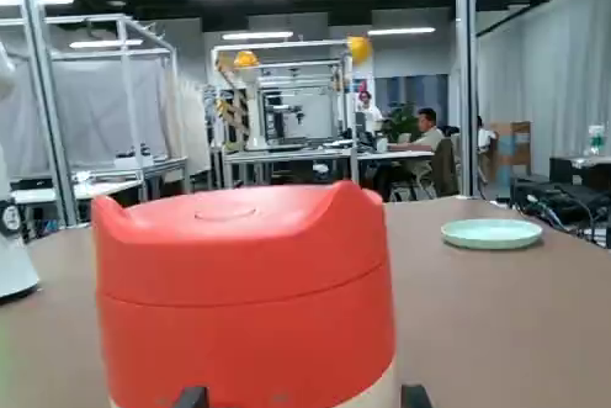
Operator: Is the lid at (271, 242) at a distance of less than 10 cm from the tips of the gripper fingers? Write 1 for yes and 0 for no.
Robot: 1
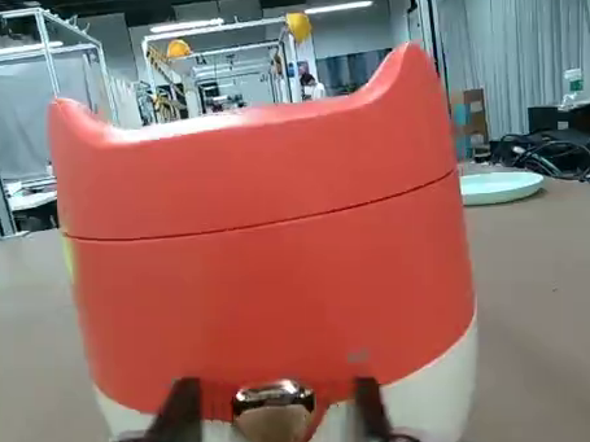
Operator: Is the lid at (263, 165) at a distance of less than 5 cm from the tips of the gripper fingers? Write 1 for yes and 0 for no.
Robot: 0
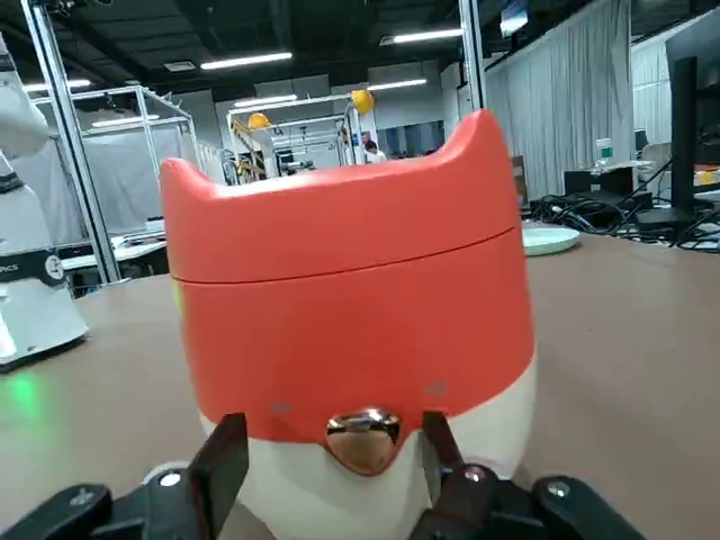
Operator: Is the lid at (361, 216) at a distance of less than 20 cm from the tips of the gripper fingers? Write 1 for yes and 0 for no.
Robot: 1
